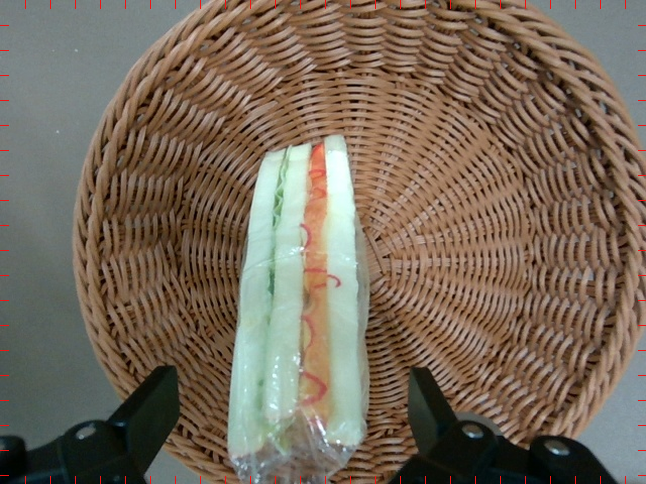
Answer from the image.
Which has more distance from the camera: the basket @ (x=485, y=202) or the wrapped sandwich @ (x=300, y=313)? basket
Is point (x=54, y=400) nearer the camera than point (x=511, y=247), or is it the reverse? point (x=511, y=247)
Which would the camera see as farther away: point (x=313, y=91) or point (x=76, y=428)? point (x=313, y=91)
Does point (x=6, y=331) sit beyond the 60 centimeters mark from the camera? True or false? false
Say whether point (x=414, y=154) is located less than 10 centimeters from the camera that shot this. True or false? false
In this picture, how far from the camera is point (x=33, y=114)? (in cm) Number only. 24.2
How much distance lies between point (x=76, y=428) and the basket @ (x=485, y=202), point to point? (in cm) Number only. 21.3
